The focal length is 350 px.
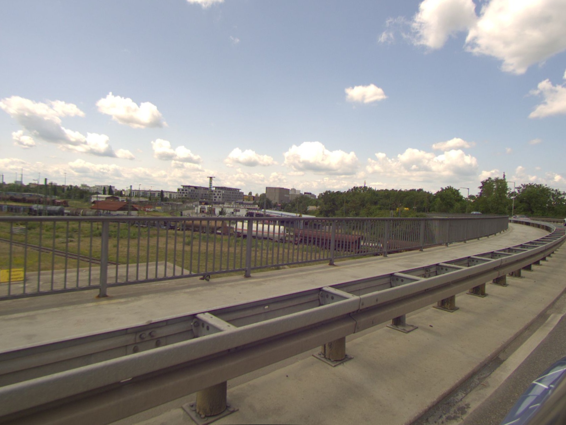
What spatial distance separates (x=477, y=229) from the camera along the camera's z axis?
1573 centimetres

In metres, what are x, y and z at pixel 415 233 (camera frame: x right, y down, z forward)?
(3.86, 0.59, 10.60)

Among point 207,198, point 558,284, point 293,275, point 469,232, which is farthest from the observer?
point 207,198

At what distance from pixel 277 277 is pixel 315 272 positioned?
7188 mm

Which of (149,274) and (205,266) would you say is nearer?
(149,274)

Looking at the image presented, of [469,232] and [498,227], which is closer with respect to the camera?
[469,232]

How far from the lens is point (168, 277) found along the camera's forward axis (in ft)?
139

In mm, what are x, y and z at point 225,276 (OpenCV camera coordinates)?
(-7065, 7537, 42920)

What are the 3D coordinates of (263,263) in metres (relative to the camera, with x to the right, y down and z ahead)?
(-3.07, 7.44, 52.99)

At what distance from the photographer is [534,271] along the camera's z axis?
859 cm

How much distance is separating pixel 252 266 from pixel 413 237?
41.2 metres

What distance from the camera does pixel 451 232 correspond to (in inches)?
513

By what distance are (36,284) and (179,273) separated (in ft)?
50.0

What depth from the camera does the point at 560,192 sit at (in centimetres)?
8266

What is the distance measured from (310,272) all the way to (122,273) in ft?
79.7

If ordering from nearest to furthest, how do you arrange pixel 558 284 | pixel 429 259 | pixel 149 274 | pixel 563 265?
pixel 558 284, pixel 429 259, pixel 563 265, pixel 149 274

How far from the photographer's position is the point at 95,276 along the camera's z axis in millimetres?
38481

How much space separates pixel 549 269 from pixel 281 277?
35.9 m

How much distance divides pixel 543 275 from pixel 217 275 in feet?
125

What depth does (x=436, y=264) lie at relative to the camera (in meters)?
8.57

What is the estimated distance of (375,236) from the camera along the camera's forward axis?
8838 millimetres

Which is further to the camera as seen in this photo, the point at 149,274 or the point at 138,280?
the point at 149,274

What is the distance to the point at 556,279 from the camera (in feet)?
26.4
